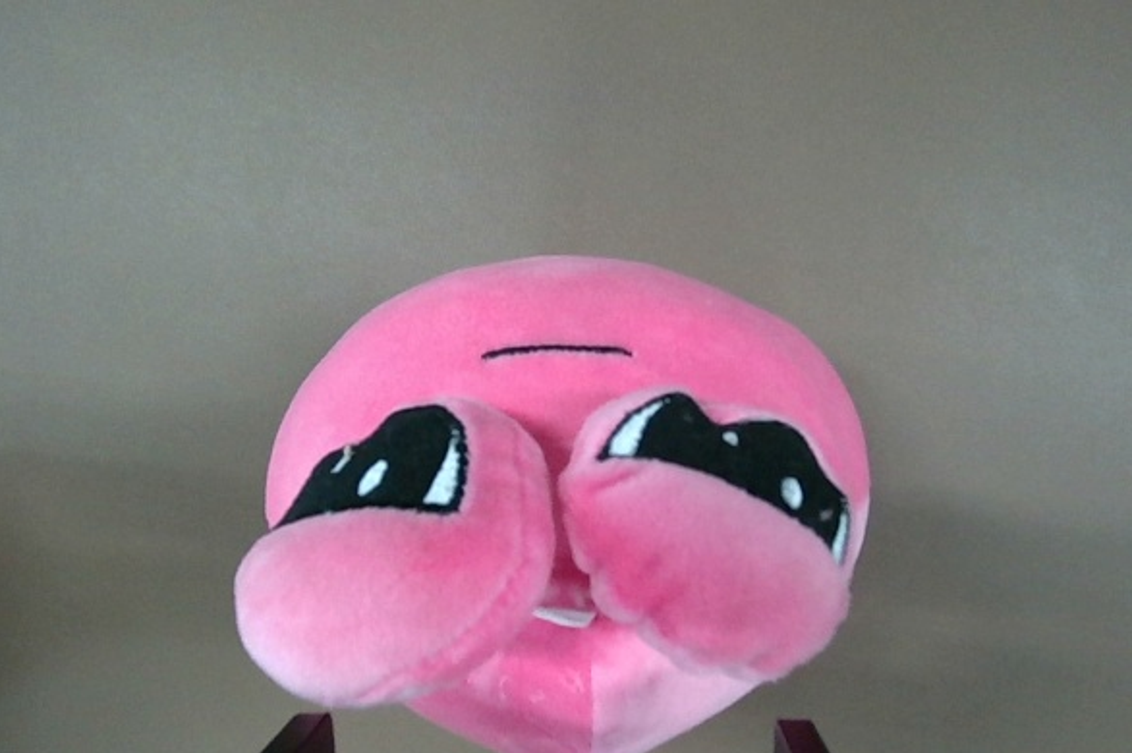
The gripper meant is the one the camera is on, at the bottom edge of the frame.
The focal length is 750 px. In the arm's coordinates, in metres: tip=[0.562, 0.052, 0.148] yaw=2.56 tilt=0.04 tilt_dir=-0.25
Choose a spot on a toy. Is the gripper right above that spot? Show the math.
Toy: pixel (570, 485)
Going straight down, the gripper lands at: (567, 711)
Offset right in the picture ≈ 0.005 m
Offset up in the picture ≈ 0.060 m
Picture right, in the arm's axes = (cos(yaw), sin(yaw)) = (cos(2.56), sin(2.56)) = (-0.836, 0.549)
Picture up, in the arm's axes = (-sin(yaw), cos(yaw)) = (-0.549, -0.836)
Move = offset right * picture right + offset up * picture up = 0.005 * (-0.836, 0.549) + 0.060 * (-0.549, -0.836) = (-0.037, -0.047) m
Target = tip + move = (0.562, 0.052) + (-0.037, -0.047) = (0.525, 0.005) m
Distance to move = sqrt((-0.037)^2 + (-0.047)^2) = 0.060 m
Lined up (within 0.02 m)? 0.060 >= 0.02, so no
